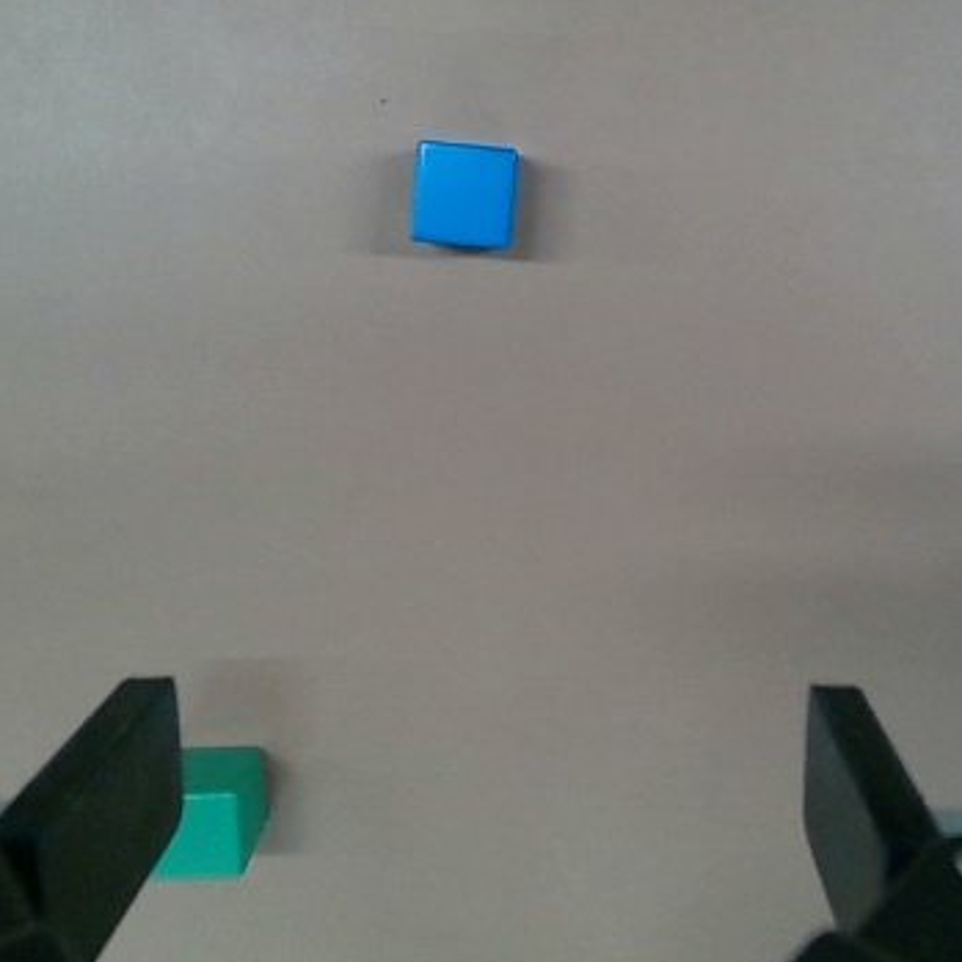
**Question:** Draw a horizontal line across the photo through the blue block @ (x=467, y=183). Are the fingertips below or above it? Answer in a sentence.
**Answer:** In the photo, the fingertips are below the blue block @ (x=467, y=183).

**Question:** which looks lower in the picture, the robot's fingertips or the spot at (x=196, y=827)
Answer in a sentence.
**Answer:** The spot at (x=196, y=827) is lower in the picture.

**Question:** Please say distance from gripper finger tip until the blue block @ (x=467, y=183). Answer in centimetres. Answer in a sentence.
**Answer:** The blue block @ (x=467, y=183) is located 38.7 cm from the end effector's fingertips.

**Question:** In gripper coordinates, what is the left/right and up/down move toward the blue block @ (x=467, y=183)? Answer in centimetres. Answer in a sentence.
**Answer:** The in-plane displacement from the gripper axis to the blue block @ (x=467, y=183) amounts to 3.9 cm to the left and 8.6 cm up.

